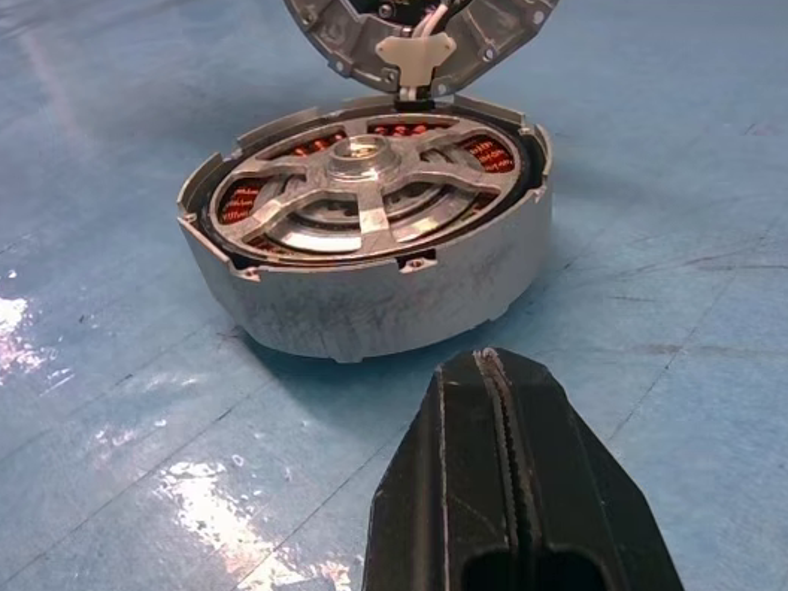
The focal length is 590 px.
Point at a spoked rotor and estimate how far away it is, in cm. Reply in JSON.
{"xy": [364, 188], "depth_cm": 15.3}
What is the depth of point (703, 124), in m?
0.219
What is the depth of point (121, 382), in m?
0.154
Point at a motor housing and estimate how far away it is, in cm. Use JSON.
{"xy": [376, 266], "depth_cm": 12.3}
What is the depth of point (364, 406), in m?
0.139
